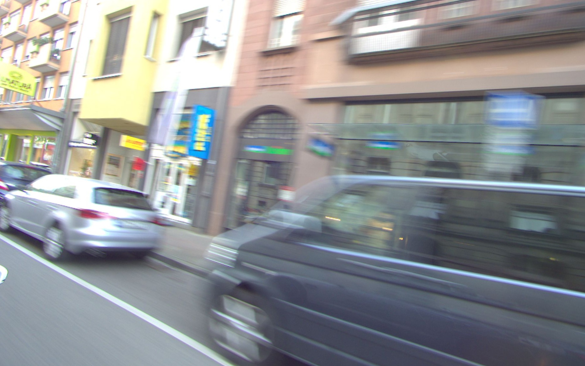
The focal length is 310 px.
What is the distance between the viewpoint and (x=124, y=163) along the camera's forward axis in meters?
15.4

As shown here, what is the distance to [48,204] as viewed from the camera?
5.56 meters

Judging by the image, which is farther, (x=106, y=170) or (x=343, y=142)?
(x=106, y=170)

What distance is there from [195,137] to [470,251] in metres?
9.11

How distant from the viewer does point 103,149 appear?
47.7ft

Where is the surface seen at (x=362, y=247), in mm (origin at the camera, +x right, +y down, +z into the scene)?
(941, 832, 4088)

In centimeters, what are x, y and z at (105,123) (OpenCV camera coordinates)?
(-800, -246, 1344)

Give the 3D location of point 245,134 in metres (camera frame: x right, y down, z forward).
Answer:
(-1.56, -1.55, 10.35)

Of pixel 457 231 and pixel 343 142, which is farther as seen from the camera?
pixel 343 142

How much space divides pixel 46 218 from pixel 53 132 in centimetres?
1504

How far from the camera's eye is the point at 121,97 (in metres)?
12.0

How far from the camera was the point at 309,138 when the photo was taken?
321 inches

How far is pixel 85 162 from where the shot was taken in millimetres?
16182

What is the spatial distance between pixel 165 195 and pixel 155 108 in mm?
3779

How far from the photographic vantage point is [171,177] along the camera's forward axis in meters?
11.7

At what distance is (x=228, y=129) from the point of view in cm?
1015

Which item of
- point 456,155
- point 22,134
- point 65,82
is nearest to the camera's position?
point 456,155

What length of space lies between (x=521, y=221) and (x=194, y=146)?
30.4 ft

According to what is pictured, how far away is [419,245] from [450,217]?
302 mm

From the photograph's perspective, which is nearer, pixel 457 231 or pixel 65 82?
pixel 457 231

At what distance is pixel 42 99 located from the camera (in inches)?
734

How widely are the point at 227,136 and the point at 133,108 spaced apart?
15.1 feet

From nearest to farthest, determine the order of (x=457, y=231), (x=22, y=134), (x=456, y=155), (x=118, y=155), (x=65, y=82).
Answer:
(x=457, y=231)
(x=456, y=155)
(x=118, y=155)
(x=65, y=82)
(x=22, y=134)
